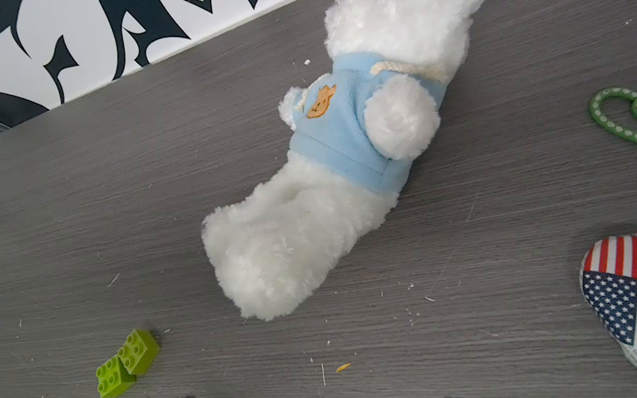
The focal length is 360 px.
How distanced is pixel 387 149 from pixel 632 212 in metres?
0.188

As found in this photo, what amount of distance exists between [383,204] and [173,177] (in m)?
0.332

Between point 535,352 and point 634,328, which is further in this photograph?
point 535,352

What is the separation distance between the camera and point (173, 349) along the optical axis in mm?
395

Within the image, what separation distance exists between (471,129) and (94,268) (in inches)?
20.02

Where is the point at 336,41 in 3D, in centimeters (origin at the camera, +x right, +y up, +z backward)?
(1.5, 12.4, -30.8)

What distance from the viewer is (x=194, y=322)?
1.297 ft

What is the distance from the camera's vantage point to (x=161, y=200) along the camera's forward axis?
49.2 cm

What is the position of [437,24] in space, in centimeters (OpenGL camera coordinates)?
(8.9, 12.1, -27.0)

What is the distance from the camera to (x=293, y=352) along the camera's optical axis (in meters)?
0.331

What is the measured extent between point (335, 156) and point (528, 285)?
0.172 meters

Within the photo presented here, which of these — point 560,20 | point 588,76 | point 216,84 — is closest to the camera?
point 588,76

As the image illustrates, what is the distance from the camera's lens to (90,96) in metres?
0.698

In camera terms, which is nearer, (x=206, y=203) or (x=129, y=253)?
(x=206, y=203)

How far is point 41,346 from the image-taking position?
19.56 inches

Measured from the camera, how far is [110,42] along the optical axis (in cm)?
61.0

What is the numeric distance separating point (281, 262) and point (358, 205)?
3.05 inches

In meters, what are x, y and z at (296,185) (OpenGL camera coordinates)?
(-0.019, 0.010, -0.308)

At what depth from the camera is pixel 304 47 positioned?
0.476 metres

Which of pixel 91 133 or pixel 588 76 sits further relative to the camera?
pixel 91 133

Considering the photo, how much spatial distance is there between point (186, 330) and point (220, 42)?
0.398 meters

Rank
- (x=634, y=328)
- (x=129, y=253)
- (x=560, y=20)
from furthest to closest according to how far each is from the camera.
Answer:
(x=129, y=253)
(x=560, y=20)
(x=634, y=328)

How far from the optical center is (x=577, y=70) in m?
0.308
